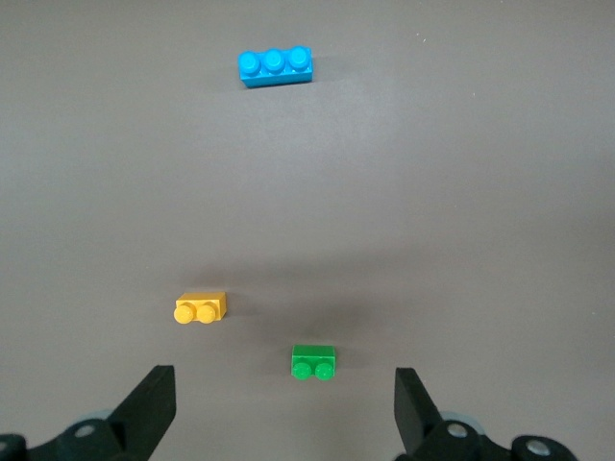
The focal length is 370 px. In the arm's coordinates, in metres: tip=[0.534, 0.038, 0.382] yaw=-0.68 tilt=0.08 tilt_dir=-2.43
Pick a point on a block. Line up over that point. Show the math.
Block: at (276, 66)
Going straight down, the gripper lands at: (307, 232)
Error right in the image ≈ -0.036 m
Error up in the image ≈ 0.221 m
Image right, in the arm's axes = (cos(yaw), sin(yaw)) = (cos(-0.68), sin(-0.68)) = (0.778, -0.629)
Image up, in the arm's axes = (-sin(yaw), cos(yaw)) = (0.629, 0.778)
Move = error right × image right + error up × image up = -0.036 × (0.778, -0.629) + 0.221 × (0.629, 0.778) = (0.111, 0.195) m
New position = tip + move = (0.534, 0.038) + (0.111, 0.195) = (0.645, 0.233) m
Length of the move = √(0.111² + 0.195²) = 0.224 m
Lined up before the move (within 0.02 m)? 0.224 ≥ 0.02, so no
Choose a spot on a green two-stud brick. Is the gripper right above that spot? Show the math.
Green two-stud brick: at (314, 360)
Going straight down, the gripper lands at: (307, 232)
Error right in the image ≈ 0.007 m
Error up in the image ≈ -0.179 m
Image right, in the arm's axes = (cos(yaw), sin(yaw)) = (cos(-0.68), sin(-0.68)) = (0.778, -0.629)
Image up, in the arm's axes = (-sin(yaw), cos(yaw)) = (0.629, 0.778)
Move = error right × image right + error up × image up = 0.007 × (0.778, -0.629) + (-0.179) × (0.629, 0.778) = (-0.107, -0.144) m
New position = tip + move = (0.534, 0.038) + (-0.107, -0.144) = (0.427, -0.106) m
Length of the move = √((-0.107)² + (-0.144)²) = 0.179 m
Lined up (within 0.02 m)? 0.179 ≥ 0.02, so no
